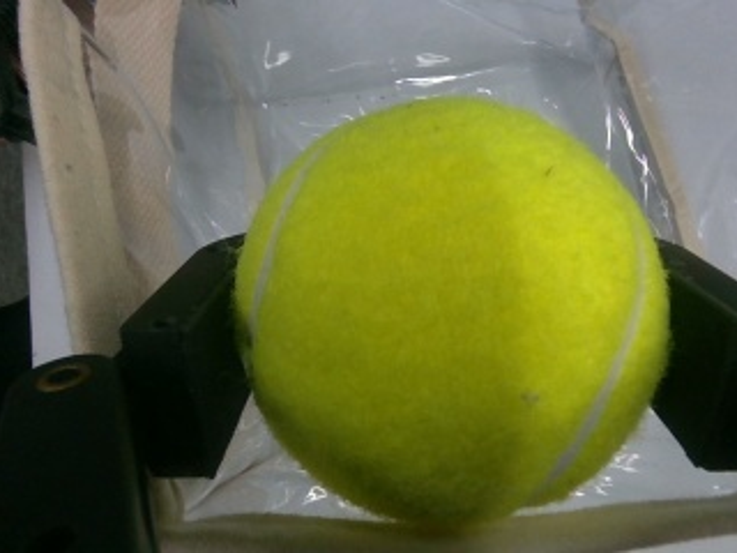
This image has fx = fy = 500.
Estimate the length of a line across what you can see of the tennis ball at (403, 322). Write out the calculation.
Actual size: about 6.7 cm
Opposite edges: (249, 361), (657, 259)
Size in the image = sqrt((657 - 249)^2 + (361 - 259)^2) = 421 px
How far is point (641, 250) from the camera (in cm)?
7.8
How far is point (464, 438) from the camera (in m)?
0.067
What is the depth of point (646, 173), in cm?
30.1
